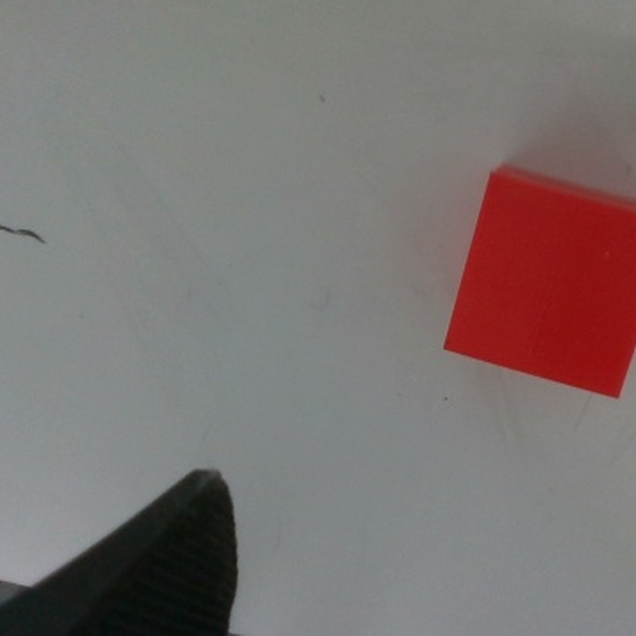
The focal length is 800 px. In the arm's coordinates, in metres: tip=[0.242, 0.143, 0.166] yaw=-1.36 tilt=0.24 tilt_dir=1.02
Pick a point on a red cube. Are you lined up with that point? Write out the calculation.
Red cube: at (569, 246)
Where the gripper would land: (521, 369)
Error right in the picture ≈ 0.011 m
Error up in the picture ≈ 0.032 m
Picture right, in the arm's axes = (cos(yaw), sin(yaw)) = (cos(-1.36), sin(-1.36)) = (0.209, -0.978)
Picture up, in the arm's axes = (-sin(yaw), cos(yaw)) = (0.978, 0.209)
Move = error right × picture right + error up × picture up = 0.011 × (0.209, -0.978) + 0.032 × (0.978, 0.209) = (0.034, -0.004) m
Target = tip + move = (0.242, 0.143) + (0.034, -0.004) = (0.276, 0.139) m
Distance to move = √(0.034² + (-0.004)²) = 0.034 m
Lined up (within 0.02 m)? 0.034 ≥ 0.02, so no
